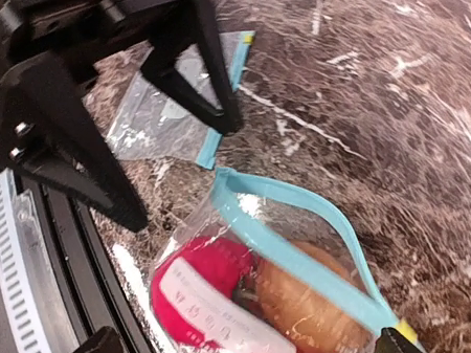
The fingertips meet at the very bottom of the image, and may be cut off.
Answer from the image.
### How far left or right should I steer the arm to line up with the bag at [268, 303]? Reply in plain English.
The lateral offset of the bag at [268, 303] from the gripper fingertips is 0.4 in to the right.

### How far does the arm still need to advance before the fingertips are even with the bag at [268, 303]? Reply in plain English.
Only counting the approach direction, the bag at [268, 303] is forward of the fingertip plane by 3.1 in.

### Are my finger tips less than 6.6 in off from the brown-tan food? (yes/no)
yes

